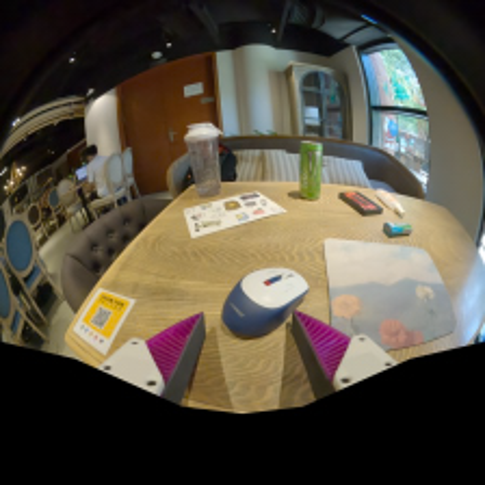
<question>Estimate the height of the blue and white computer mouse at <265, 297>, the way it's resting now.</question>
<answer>about 36 mm</answer>
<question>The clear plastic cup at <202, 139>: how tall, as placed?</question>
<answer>about 207 mm</answer>
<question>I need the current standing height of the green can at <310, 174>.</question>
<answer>about 146 mm</answer>
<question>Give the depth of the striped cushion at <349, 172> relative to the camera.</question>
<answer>about 1119 mm</answer>
